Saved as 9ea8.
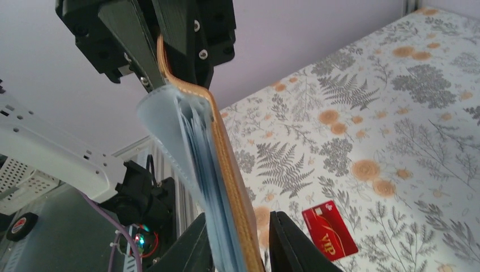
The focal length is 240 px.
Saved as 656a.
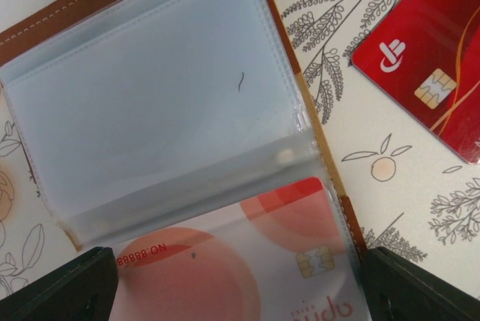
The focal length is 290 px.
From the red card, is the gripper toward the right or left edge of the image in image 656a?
left
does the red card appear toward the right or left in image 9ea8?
right
